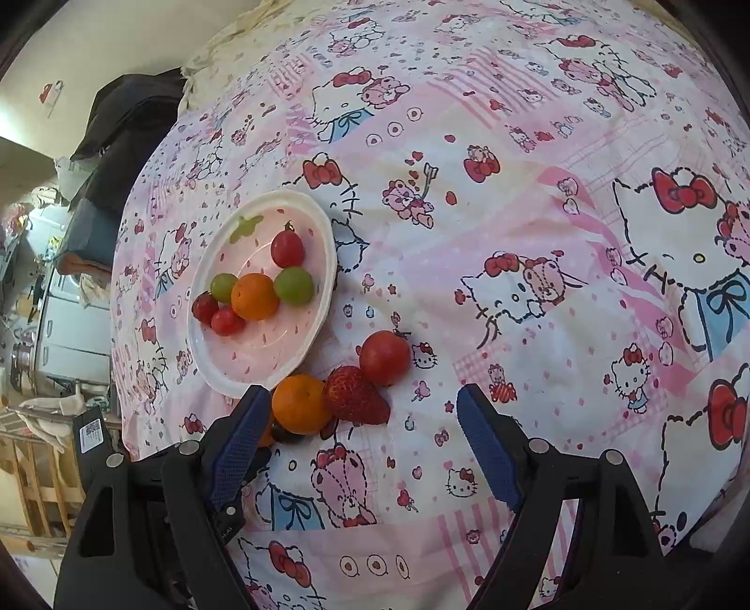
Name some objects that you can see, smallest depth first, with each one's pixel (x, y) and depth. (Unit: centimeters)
red tomato: [385, 357], 16.8 cm
red strawberry: [348, 395], 17.0 cm
orange fruit: [298, 406], 18.1 cm
green grape: [294, 285], 22.4 cm
orange fruit: [254, 297], 23.0 cm
red tomato: [287, 250], 23.7 cm
pink plate: [266, 352], 24.9 cm
red tomato: [225, 322], 25.8 cm
red tomato: [203, 308], 26.5 cm
green grape: [221, 285], 26.8 cm

